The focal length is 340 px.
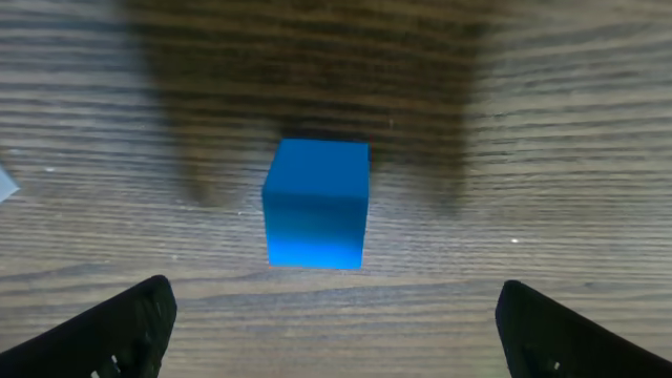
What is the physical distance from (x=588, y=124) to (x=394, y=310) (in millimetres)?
99

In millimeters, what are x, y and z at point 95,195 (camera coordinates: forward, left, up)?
(119, 84, -1)

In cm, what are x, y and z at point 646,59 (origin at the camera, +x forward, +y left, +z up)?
(8.4, -7.7, 3.3)

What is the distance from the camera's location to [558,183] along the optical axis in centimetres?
10.6

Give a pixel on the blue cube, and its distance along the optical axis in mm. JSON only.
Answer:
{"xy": [316, 205], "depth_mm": 82}

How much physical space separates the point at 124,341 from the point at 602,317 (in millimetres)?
175

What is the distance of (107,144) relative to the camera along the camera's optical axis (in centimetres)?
10.7

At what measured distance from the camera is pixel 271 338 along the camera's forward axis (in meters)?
0.168

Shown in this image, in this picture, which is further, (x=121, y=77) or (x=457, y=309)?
(x=457, y=309)

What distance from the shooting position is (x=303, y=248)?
91 mm

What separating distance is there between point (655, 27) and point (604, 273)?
0.088 metres

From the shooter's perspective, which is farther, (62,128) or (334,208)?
(62,128)

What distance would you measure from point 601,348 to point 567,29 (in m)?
0.070

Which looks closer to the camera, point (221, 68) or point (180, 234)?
point (221, 68)

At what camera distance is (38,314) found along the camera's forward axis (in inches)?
6.53

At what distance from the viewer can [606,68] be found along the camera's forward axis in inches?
3.38

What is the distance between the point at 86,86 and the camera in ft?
0.314

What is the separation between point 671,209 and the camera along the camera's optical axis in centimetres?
11.0
